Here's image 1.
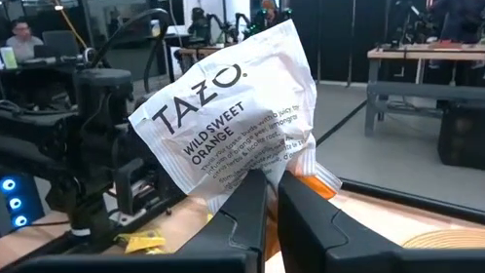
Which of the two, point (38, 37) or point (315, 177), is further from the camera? Point (38, 37).
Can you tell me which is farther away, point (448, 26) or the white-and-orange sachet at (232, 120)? Point (448, 26).
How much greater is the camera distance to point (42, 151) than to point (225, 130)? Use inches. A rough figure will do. 13 inches.
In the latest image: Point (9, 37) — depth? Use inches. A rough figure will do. 142 inches.
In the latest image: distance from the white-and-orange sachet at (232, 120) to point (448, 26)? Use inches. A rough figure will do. 143 inches.
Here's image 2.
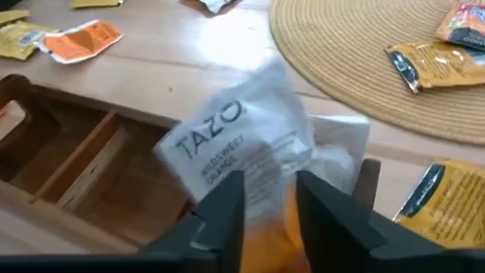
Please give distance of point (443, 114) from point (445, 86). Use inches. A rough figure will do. 1 inch.
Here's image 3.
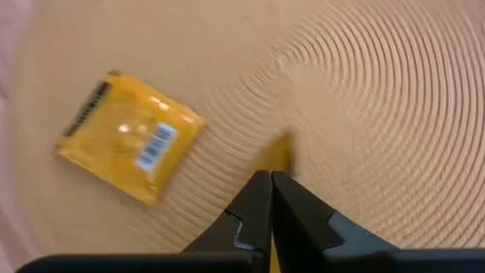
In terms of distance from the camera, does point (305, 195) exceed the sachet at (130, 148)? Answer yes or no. No.
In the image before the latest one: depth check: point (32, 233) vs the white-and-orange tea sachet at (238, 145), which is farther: Point (32, 233).
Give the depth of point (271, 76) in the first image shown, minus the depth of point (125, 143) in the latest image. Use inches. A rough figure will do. -4 inches.
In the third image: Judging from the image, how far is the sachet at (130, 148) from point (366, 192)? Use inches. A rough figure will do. 6 inches.
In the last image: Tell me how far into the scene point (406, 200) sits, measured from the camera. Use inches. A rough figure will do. 8 inches.
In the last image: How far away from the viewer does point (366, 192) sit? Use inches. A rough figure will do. 8 inches.
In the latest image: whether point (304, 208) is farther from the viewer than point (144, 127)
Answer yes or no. No.
